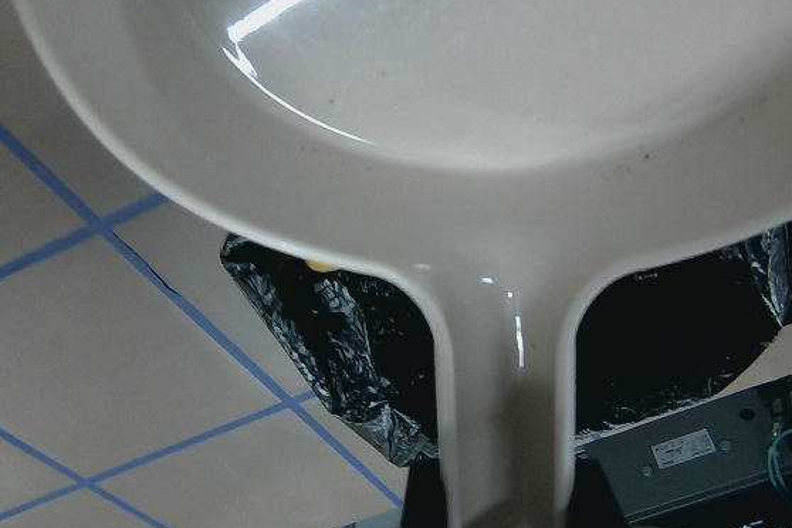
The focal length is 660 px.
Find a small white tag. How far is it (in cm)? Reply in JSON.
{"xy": [691, 446], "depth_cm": 154.3}
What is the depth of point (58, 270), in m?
0.480
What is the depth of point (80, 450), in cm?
62.0
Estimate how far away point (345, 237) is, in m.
0.150
